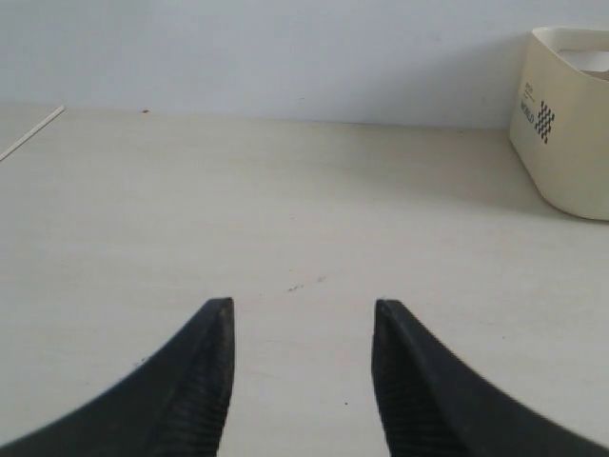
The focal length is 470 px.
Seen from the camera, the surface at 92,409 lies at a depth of 0.069 meters.
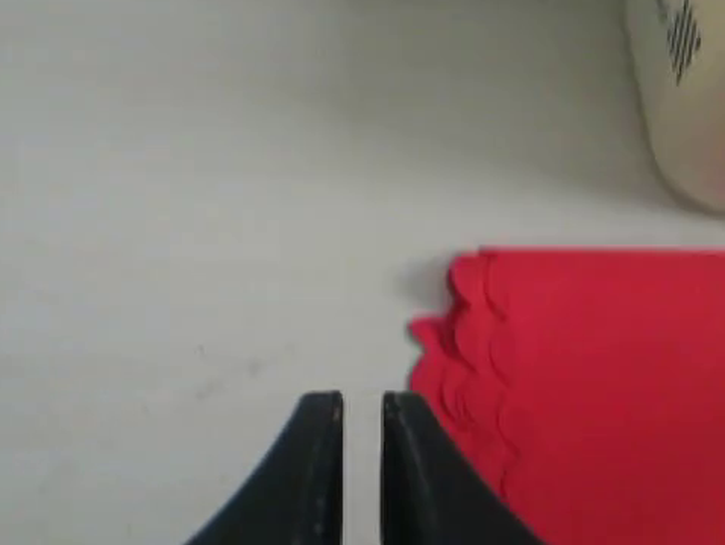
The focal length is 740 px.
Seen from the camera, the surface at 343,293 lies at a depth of 0.414 meters.
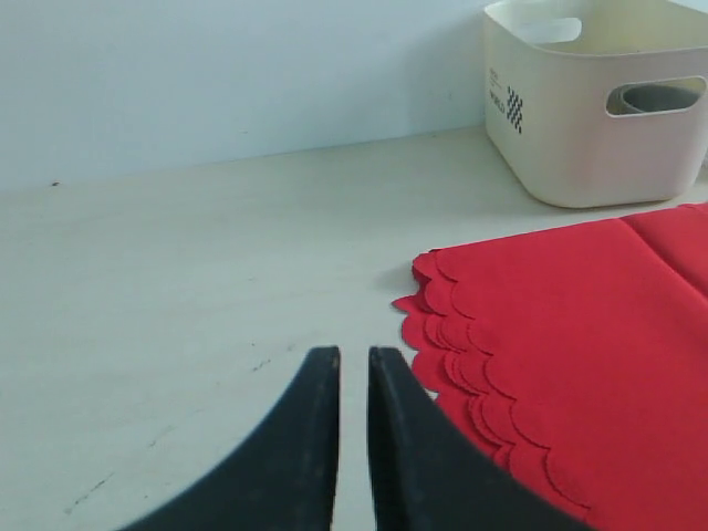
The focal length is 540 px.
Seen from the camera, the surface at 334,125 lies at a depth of 0.686 meters.
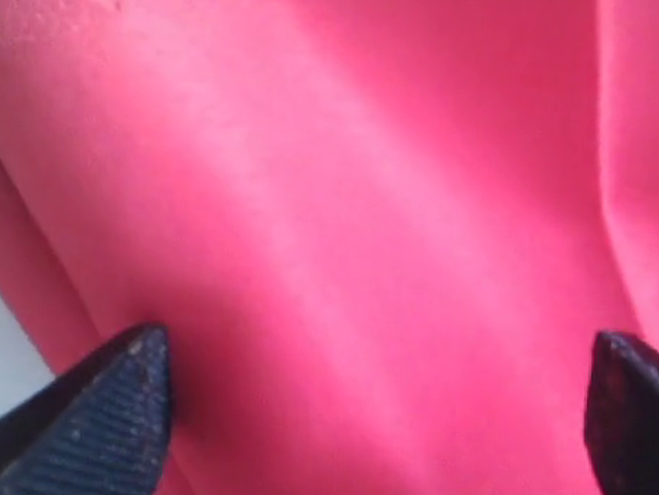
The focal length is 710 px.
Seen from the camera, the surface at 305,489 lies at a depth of 0.131 meters.
